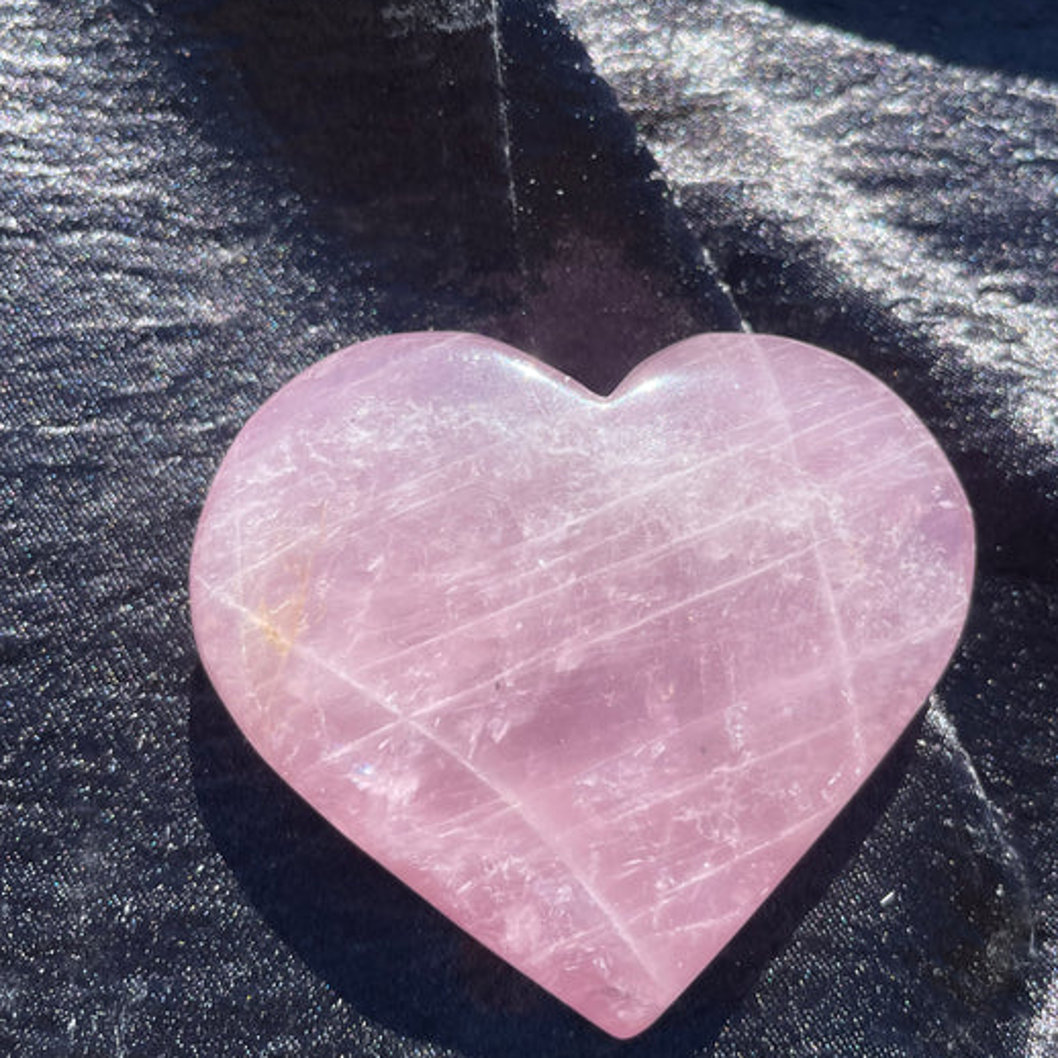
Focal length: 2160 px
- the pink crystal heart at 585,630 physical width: 7.5 centimeters.
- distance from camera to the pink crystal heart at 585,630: 21.3 centimeters.
